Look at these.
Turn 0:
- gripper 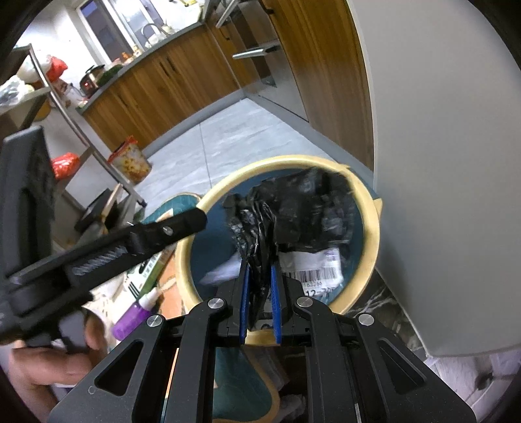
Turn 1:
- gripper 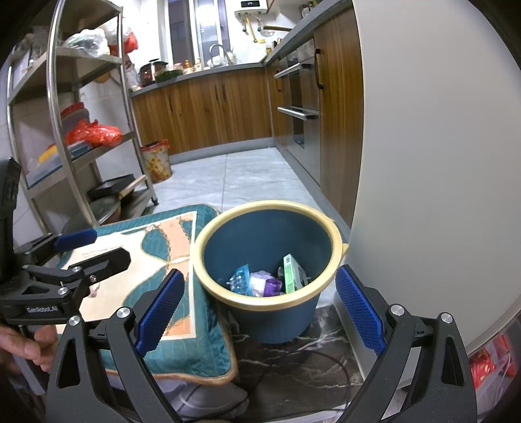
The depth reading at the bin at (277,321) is 12 in.
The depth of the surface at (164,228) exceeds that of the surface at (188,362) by 10 in.
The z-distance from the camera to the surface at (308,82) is 25 in.
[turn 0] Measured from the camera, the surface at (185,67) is 44 in away.
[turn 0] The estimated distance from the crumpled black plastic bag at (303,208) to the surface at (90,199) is 52 in.
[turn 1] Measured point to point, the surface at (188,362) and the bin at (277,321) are 6 in apart.
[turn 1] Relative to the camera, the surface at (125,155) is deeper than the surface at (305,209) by 33 in.
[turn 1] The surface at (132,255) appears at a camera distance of 15 in.
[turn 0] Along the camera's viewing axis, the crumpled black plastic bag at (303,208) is 5 in out.
